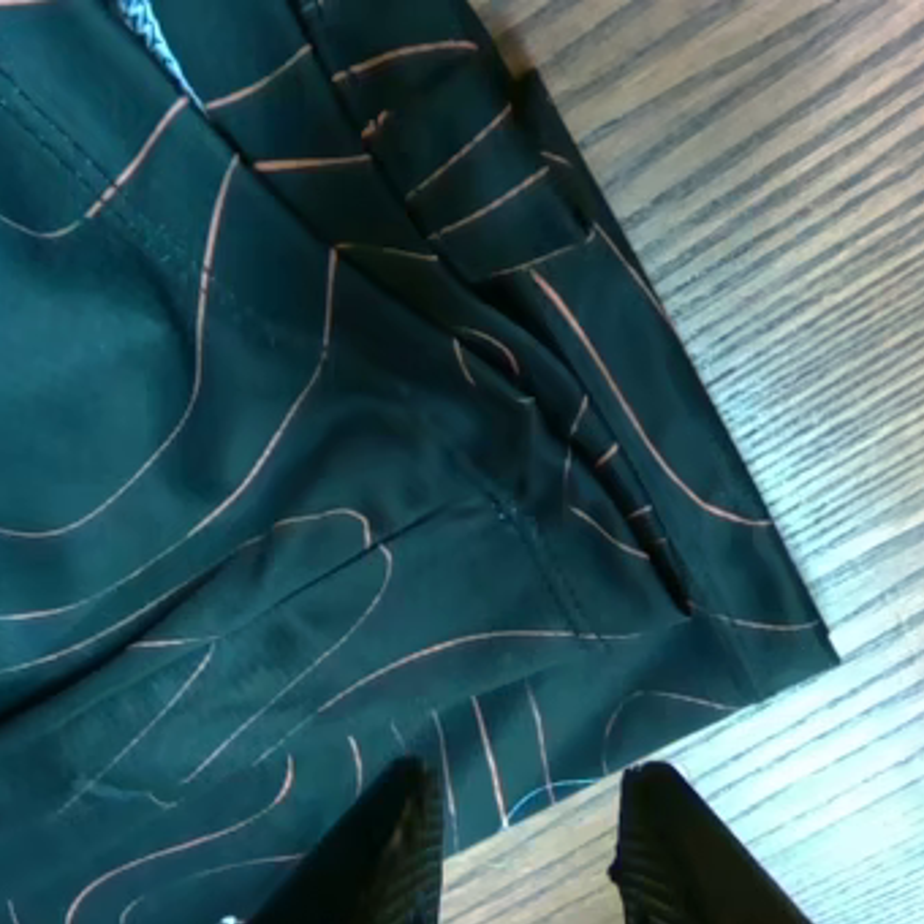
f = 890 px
For the next grasp on the dark garment at 213,487, shift left or shift right? -> Left
Ignoring left-right and up-down, how far ahead of the fingers along the approach axis is the dark garment at 213,487? Give it in centimeters. No need to be exact. -> 7 cm
